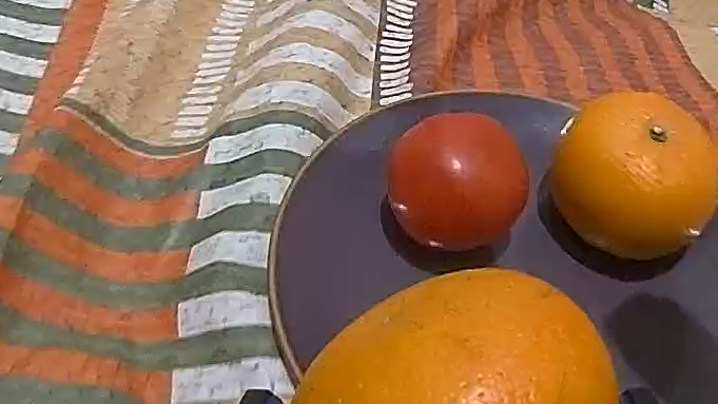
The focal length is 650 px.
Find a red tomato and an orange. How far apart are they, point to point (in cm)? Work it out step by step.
Red tomato: at (459, 186), depth: about 21.1 cm
Orange: at (635, 171), depth: about 22.1 cm
Gap across the image: about 6.2 cm
Depth gap = 22.1 - 21.1 = 1.0 cm
Total distance = sqrt(gap across the image^2 + depth gap^2) = sqrt(6.2^2 + 1.0^2) = 6.3 cm
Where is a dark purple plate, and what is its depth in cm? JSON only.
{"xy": [687, 323], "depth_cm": 23.7}
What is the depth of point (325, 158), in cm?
23.8
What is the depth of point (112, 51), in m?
0.247
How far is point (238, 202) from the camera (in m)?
0.223
